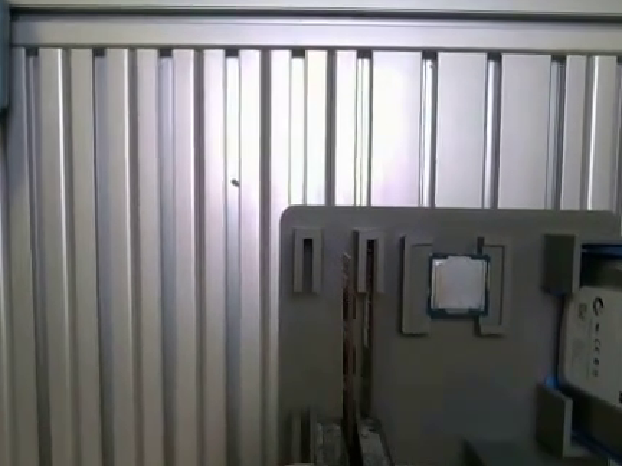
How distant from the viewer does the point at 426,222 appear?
13.56 inches

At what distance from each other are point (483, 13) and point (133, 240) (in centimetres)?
25.1

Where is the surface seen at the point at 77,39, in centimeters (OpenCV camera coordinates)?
(-13.9, -11.5, 34.6)

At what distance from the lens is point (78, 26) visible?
34.6 cm

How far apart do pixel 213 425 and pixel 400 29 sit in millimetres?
268

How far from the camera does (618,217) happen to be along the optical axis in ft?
1.162

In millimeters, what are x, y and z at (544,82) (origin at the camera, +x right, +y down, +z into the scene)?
(142, -91, 353)

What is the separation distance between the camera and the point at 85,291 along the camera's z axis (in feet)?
1.137

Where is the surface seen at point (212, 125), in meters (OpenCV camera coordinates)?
(-0.060, -0.064, 0.349)

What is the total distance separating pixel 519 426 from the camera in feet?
1.137

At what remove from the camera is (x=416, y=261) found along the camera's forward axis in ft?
1.104

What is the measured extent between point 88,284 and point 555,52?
0.318 m

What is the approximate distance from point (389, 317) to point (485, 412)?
8.6 cm

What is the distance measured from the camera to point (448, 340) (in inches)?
13.58

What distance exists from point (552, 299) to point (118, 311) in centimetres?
26.6

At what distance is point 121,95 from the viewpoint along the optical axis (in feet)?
1.139

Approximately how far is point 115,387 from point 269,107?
0.648 feet

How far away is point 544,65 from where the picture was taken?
1.158ft
